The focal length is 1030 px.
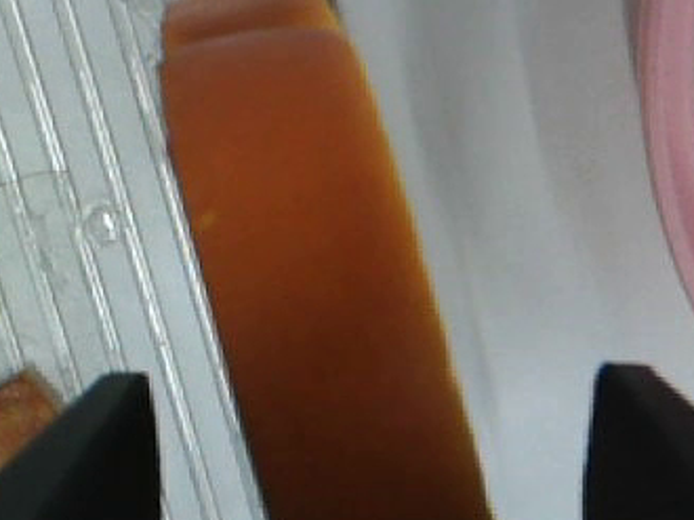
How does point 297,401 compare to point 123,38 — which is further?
point 123,38

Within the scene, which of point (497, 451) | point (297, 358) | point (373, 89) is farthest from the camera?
point (497, 451)

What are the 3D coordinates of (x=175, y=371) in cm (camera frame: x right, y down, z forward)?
(-3.8, 2.4, 23.5)

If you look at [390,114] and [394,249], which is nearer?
[394,249]

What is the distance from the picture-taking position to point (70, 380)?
9.34 inches

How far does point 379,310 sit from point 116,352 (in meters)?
0.160

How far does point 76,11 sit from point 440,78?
3.01 inches

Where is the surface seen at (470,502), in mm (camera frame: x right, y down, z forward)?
(10, 20, 89)

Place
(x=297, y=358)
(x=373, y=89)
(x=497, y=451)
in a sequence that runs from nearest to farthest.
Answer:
(x=297, y=358), (x=373, y=89), (x=497, y=451)

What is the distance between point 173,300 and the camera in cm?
23.0

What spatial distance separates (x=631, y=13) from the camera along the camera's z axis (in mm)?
205

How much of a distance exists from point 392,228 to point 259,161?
0.041ft

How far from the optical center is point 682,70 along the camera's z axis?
0.613ft

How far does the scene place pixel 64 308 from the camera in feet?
0.762

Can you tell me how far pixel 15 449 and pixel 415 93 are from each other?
0.391 feet

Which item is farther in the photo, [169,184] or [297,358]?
[169,184]

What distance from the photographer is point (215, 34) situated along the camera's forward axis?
103mm

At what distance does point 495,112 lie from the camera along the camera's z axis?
21.3 cm

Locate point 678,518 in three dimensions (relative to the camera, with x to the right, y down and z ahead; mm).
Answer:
(29, 23, 94)

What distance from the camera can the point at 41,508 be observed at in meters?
0.089

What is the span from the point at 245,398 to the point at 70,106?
149 mm

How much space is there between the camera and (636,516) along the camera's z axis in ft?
0.344

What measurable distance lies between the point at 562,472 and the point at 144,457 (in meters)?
0.143
